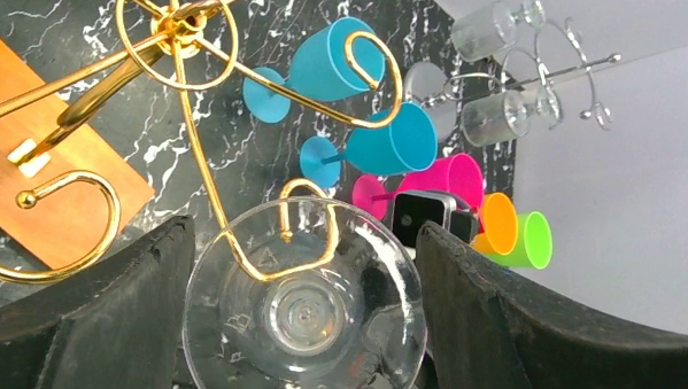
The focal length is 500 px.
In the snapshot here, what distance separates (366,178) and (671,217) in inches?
21.19

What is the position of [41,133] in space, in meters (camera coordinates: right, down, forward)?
(-0.274, -0.055, 0.429)

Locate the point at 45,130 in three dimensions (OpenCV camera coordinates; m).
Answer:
(-0.272, -0.058, 0.431)

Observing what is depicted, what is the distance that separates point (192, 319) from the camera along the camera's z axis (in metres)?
0.130

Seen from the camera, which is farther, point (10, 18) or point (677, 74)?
point (677, 74)

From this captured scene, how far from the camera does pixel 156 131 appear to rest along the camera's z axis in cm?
52.8

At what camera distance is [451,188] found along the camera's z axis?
0.678 metres

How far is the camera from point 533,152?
1.112 metres

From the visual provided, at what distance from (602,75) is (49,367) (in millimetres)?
1189

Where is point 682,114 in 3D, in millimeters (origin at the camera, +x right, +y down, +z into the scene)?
(610, -146, 923)

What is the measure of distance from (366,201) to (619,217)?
0.505m

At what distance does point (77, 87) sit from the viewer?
475mm

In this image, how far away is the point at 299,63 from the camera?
53.9 centimetres

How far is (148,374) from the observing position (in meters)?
0.103

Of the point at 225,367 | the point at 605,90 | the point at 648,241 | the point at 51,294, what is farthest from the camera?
the point at 605,90

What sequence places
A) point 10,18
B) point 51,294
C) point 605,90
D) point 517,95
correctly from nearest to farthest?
point 51,294 < point 10,18 < point 517,95 < point 605,90

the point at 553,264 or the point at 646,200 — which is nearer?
the point at 646,200

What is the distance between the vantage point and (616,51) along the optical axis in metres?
1.015

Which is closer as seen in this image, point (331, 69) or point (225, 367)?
point (225, 367)

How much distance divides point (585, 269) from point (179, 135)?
769 millimetres

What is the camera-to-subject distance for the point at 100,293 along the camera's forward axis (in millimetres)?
86

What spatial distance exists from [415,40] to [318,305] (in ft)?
2.696
